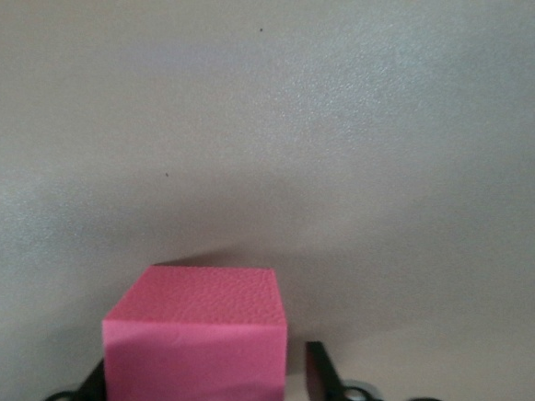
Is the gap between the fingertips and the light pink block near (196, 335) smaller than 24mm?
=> no
